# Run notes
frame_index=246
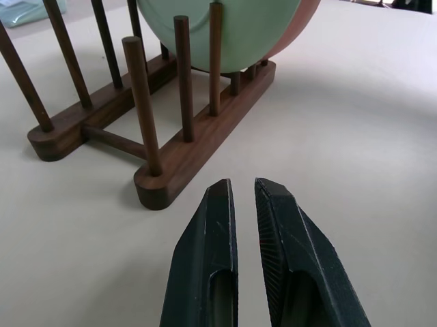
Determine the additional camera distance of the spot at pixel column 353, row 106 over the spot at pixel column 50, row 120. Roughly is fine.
56 mm behind.

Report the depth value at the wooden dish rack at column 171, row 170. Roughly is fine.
About 163 mm from the camera.

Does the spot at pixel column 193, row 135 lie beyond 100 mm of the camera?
yes

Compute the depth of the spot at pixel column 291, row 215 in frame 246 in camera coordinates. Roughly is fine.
71 mm from the camera.

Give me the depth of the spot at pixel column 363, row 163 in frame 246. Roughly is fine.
It's 193 mm away.

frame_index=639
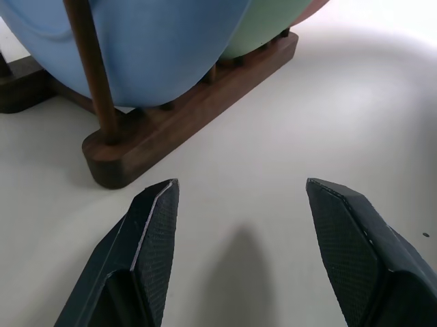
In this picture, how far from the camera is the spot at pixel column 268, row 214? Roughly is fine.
The depth is 129 mm.

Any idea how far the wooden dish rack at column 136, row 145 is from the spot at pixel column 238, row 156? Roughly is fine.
Looks like 59 mm.

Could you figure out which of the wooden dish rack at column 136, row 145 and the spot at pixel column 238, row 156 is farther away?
Probably the spot at pixel column 238, row 156.

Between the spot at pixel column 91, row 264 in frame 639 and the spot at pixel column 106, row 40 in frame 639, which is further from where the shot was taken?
The farther one is the spot at pixel column 106, row 40 in frame 639.

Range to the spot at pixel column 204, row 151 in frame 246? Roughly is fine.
Roughly 190 mm.

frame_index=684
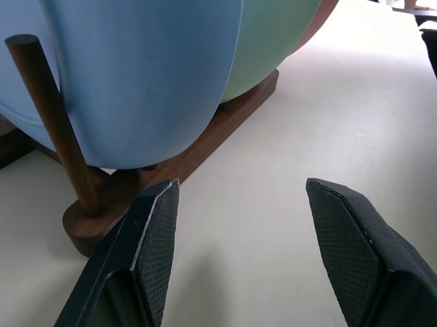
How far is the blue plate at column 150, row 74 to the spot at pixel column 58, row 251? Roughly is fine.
Around 99 mm, point to point.

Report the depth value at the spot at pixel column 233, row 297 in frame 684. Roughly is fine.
It's roughly 119 mm from the lens.

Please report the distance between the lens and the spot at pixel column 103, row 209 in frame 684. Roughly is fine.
About 122 mm.

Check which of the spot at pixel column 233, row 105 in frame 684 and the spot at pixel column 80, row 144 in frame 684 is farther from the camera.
The spot at pixel column 233, row 105 in frame 684, by depth.

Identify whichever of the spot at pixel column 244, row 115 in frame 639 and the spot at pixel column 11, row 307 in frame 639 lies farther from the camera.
I think the spot at pixel column 244, row 115 in frame 639.

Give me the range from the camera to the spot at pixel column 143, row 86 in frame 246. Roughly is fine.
130 mm, roughly.

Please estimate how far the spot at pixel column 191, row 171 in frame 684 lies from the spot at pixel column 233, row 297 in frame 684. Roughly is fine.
Approximately 78 mm.

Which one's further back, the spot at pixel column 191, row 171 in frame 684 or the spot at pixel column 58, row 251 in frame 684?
The spot at pixel column 191, row 171 in frame 684 sits farther back.

